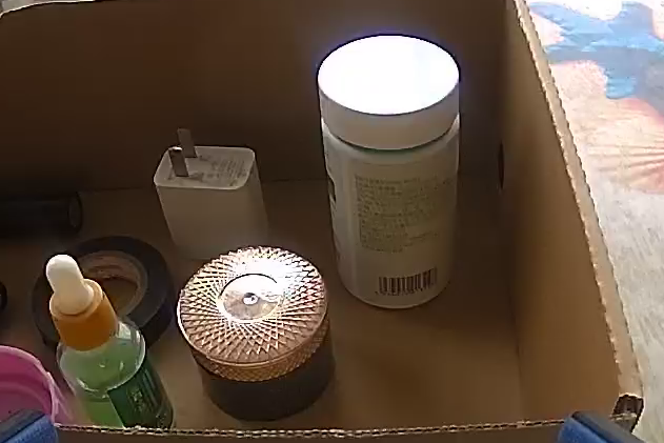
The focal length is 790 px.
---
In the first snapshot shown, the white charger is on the left.
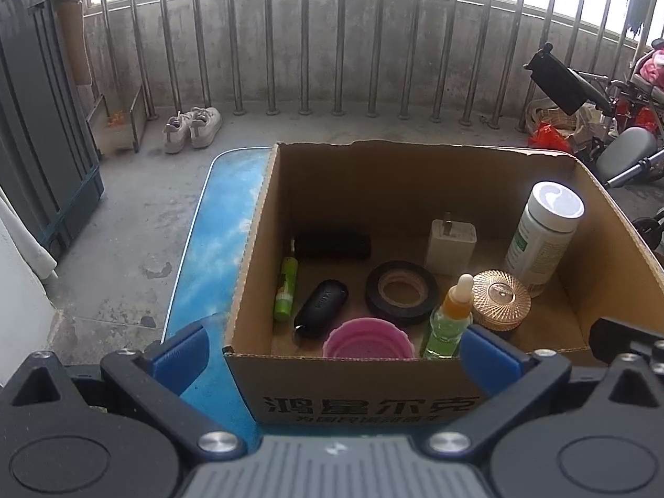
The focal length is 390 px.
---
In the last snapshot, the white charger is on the right.
